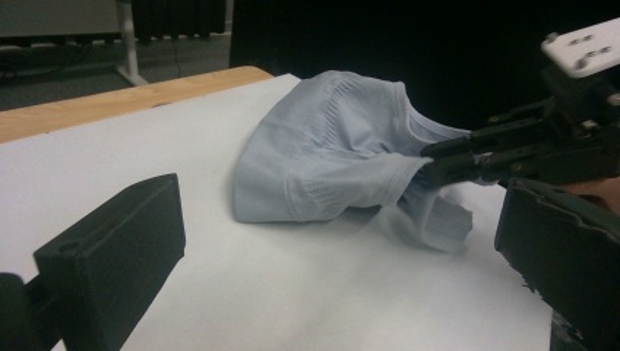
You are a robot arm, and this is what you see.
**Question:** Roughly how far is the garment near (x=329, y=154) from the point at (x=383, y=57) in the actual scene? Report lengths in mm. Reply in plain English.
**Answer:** The straight-line distance between the garment near (x=329, y=154) and the point at (x=383, y=57) is 708 mm.

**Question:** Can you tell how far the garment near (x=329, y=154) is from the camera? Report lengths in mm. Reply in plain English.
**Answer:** The garment near (x=329, y=154) sits 339 mm from the camera.

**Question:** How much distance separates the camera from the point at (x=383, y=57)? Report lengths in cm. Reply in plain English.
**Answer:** From the viewpoint of this photo, the point at (x=383, y=57) is 93.5 cm away.

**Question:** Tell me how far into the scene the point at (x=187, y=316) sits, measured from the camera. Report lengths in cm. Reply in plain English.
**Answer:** Seen from the camera, the point at (x=187, y=316) lies at a depth of 22.4 cm.

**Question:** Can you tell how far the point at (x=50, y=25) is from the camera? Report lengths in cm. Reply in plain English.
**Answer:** The point at (x=50, y=25) appears at a camera distance of 134.5 cm.

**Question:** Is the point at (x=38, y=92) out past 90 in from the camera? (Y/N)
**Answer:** N.

